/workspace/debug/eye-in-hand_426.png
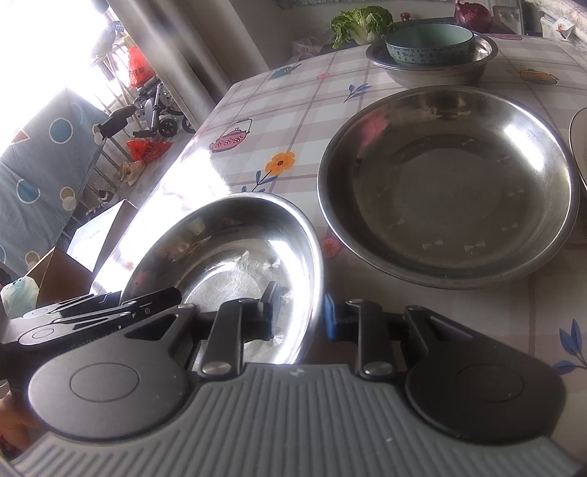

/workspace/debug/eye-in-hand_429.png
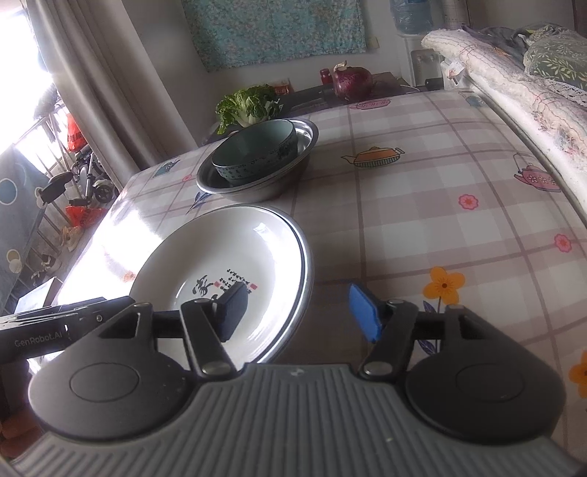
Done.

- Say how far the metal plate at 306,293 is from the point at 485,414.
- About 15.2 centimeters
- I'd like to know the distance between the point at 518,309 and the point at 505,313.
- About 1.3 centimeters
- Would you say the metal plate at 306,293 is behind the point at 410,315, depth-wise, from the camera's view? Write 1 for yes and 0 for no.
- 1
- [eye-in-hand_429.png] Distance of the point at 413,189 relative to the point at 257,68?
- About 198.2 centimeters
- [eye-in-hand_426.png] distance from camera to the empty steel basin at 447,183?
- About 18.9 centimeters
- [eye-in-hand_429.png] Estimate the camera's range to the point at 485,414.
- About 3.4 centimeters
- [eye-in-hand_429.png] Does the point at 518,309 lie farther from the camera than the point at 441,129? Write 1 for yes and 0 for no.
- 0
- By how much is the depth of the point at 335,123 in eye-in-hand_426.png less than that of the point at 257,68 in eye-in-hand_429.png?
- 153.2 centimeters
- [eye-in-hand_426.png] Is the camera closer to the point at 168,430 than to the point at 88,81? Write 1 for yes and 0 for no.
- 1
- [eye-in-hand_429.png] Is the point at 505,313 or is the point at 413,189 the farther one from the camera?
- The point at 413,189
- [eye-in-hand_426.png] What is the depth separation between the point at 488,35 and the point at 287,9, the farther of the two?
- About 130.1 centimeters
